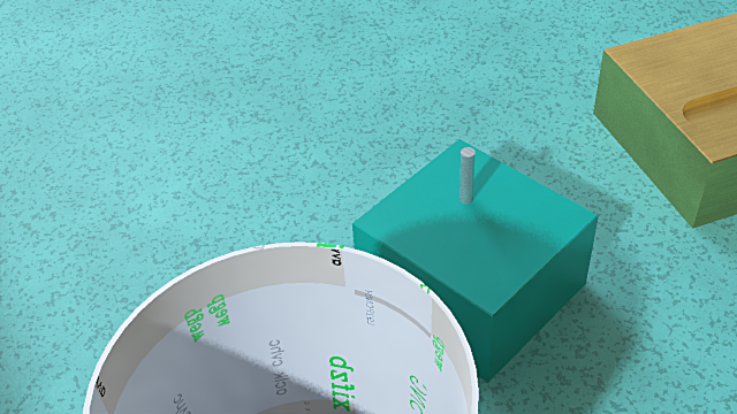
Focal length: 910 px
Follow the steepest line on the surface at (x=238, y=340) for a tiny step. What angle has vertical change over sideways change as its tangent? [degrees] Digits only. 86
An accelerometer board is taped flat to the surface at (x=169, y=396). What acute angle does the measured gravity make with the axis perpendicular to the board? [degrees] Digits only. 86
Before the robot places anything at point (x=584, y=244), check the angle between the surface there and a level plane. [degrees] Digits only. 90
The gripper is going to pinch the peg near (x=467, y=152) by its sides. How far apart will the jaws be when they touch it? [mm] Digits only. 5
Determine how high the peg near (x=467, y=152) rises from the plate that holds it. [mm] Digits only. 24
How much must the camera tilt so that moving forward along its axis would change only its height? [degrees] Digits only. 44
